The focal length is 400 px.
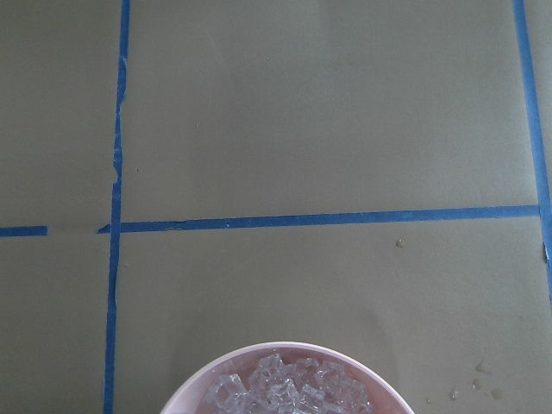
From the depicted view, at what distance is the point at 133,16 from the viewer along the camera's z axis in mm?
431

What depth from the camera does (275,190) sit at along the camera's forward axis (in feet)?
1.268

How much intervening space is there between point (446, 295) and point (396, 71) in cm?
21.8

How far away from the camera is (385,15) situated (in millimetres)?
402

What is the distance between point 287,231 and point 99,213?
7.50 inches

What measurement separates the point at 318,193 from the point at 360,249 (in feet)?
0.216

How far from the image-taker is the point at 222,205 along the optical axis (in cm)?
39.0

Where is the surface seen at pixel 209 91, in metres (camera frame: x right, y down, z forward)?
(-0.070, -0.117, 0.409)

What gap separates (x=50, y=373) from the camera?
1.255 feet

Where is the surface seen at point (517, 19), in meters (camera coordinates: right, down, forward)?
(0.235, -0.182, 0.387)

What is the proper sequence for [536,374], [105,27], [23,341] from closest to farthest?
[536,374] → [23,341] → [105,27]

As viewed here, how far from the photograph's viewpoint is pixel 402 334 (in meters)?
0.356

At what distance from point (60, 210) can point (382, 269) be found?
1.063 feet

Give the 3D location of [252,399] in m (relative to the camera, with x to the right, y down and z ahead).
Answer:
(-0.020, 0.157, 0.322)

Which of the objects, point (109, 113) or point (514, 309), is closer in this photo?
point (514, 309)

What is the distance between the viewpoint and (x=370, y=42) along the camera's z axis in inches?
15.70

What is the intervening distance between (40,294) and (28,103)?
0.204 m

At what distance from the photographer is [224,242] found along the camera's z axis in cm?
38.4

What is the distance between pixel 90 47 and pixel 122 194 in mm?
170

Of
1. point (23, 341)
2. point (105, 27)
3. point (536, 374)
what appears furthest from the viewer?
point (105, 27)

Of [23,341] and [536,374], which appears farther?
[23,341]

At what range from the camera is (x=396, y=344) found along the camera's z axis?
35.5 centimetres

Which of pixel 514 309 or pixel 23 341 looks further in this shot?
pixel 23 341
